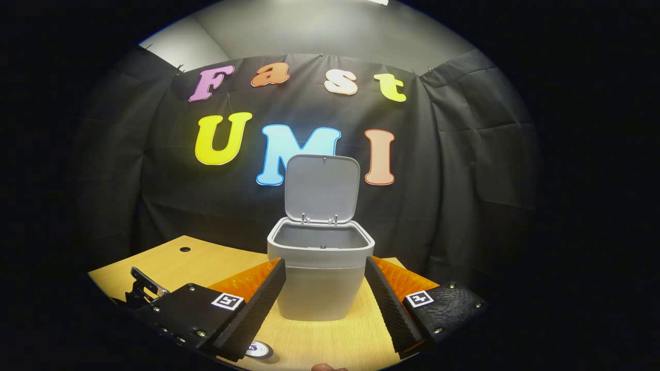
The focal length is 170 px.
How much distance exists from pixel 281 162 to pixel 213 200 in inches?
15.07

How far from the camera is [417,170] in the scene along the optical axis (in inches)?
29.44

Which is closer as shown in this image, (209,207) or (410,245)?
(209,207)

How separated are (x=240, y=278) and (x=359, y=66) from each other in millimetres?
1141

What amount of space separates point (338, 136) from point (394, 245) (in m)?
0.67

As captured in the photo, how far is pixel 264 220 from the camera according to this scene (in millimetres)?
667

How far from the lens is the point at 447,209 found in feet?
2.27

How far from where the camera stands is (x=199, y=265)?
0.40m

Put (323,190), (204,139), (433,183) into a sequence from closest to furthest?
(323,190) → (204,139) → (433,183)

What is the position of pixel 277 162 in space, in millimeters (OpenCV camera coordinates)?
(-203, -126, 655)

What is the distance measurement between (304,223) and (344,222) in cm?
11.1

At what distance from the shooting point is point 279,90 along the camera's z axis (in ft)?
2.17

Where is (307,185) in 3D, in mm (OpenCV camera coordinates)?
(-48, -12, 416)

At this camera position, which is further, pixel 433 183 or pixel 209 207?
pixel 433 183

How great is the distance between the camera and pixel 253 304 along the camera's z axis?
0.211ft

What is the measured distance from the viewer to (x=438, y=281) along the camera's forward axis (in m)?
0.65

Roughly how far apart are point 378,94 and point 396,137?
0.990 ft

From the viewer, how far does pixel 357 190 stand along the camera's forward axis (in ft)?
1.46

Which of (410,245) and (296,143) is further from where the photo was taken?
(410,245)

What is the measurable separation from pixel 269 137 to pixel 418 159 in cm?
73.6

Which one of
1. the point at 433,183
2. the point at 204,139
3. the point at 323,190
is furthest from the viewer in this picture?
the point at 433,183

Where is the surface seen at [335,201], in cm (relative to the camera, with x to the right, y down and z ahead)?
(2.7, 3.7, 44.3)

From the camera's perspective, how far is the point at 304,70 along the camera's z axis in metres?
0.67
